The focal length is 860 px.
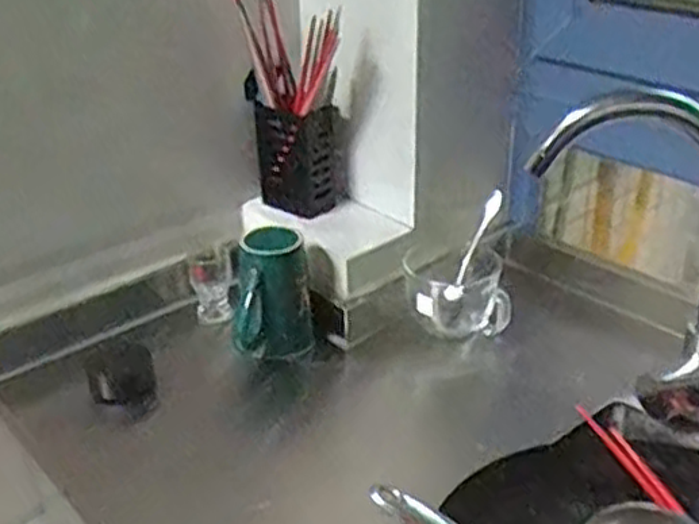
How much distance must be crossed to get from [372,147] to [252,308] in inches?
9.41

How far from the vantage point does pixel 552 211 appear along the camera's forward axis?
1.126 meters

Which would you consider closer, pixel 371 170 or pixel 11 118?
pixel 11 118

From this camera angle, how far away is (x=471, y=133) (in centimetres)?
97.7

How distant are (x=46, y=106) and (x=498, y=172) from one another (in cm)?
48.9

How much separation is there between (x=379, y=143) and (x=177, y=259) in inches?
10.70

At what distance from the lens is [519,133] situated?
98.4 centimetres

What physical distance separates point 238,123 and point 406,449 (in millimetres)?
429

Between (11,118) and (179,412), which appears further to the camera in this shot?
(179,412)

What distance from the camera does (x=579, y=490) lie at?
0.731 m

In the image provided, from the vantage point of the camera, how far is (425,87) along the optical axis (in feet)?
3.087

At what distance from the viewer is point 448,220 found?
3.216 ft

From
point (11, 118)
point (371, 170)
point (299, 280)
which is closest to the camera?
point (11, 118)

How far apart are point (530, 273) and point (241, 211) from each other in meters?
0.356

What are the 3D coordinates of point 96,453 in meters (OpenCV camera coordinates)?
(-0.280, 0.212, 0.943)

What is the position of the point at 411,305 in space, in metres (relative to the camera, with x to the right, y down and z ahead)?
(0.067, 0.047, 0.926)

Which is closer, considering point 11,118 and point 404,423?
point 11,118

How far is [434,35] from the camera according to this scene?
35.95 inches

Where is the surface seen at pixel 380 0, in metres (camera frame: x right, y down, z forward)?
(0.033, -0.276, 0.907)

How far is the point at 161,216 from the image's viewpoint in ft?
3.286

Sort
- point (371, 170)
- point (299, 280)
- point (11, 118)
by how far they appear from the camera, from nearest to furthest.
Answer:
1. point (11, 118)
2. point (299, 280)
3. point (371, 170)

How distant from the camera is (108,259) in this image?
957 millimetres

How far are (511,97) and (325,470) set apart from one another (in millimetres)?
469
